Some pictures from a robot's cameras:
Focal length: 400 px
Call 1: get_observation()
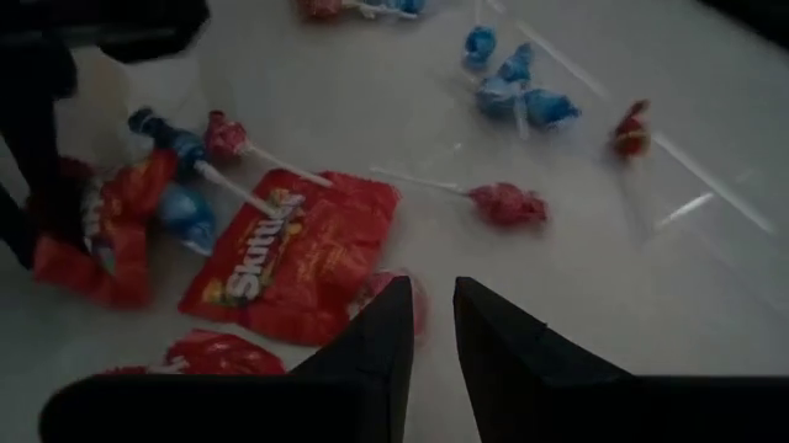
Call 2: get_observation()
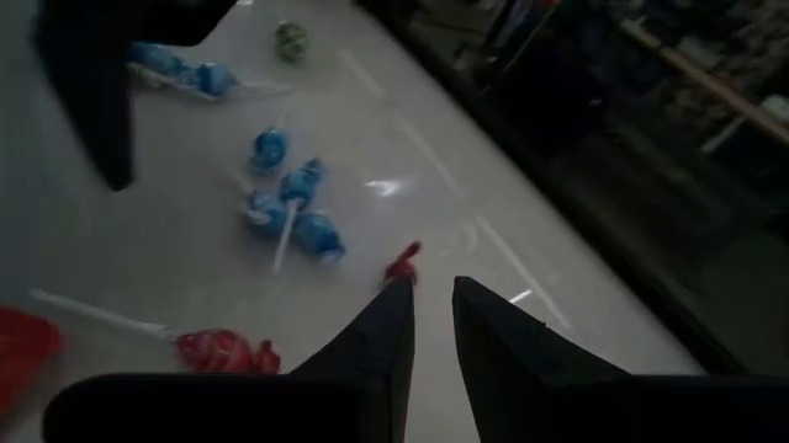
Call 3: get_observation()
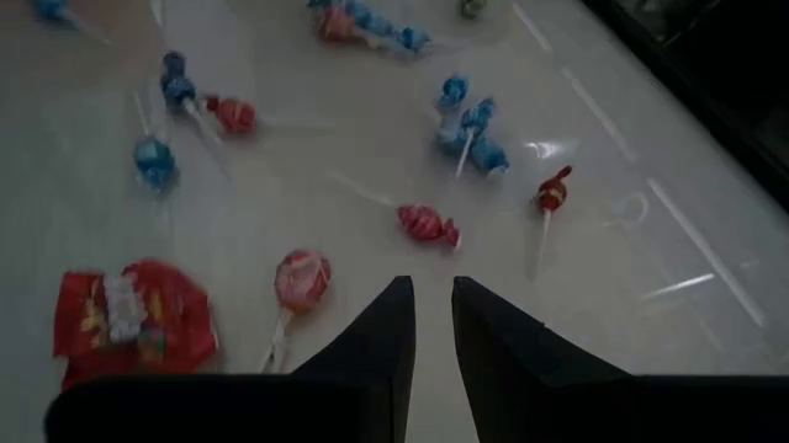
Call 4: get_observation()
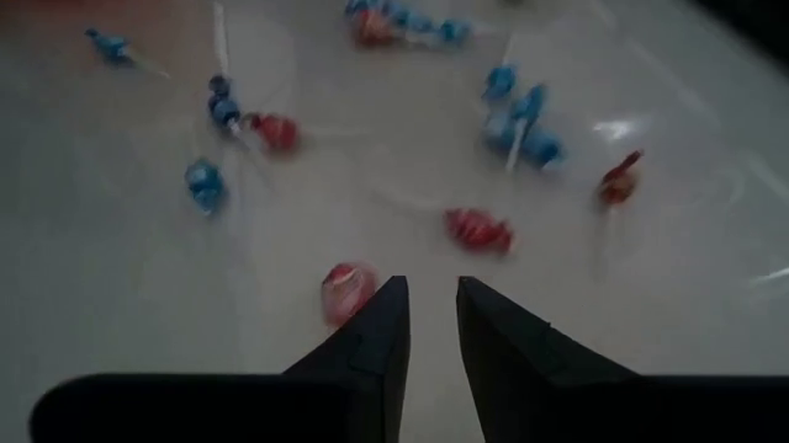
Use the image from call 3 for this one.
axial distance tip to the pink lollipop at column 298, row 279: 76 mm
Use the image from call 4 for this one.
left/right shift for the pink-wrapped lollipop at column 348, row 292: Left: 34 mm
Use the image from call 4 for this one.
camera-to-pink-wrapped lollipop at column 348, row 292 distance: 190 mm
